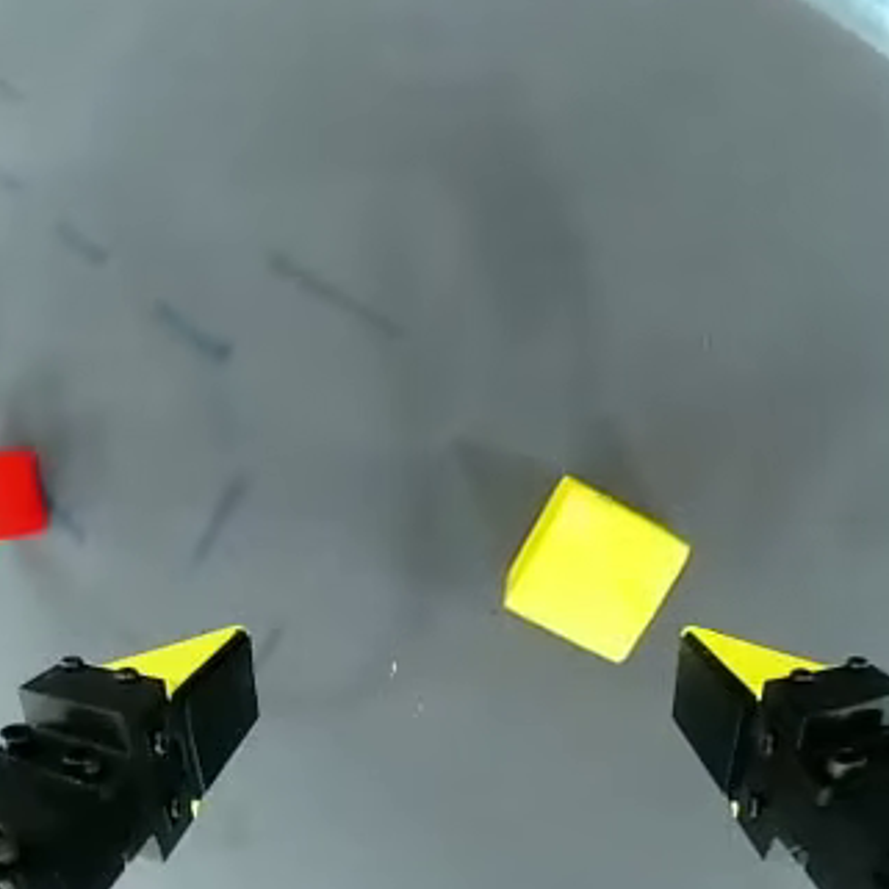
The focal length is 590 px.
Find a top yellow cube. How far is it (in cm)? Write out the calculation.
Location: (594, 574)
Edges: (560, 632), (628, 509)
Apparent size = √((628 - 560)² + (632 - 509)²) = 141 px
Actual size ≈ 3.0 cm
Distance = focal length · actual size / apparent size = 590 · 3.0 / 141 = 12.6 cm
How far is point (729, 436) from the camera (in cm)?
14.6
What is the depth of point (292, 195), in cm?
15.7
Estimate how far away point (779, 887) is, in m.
0.14
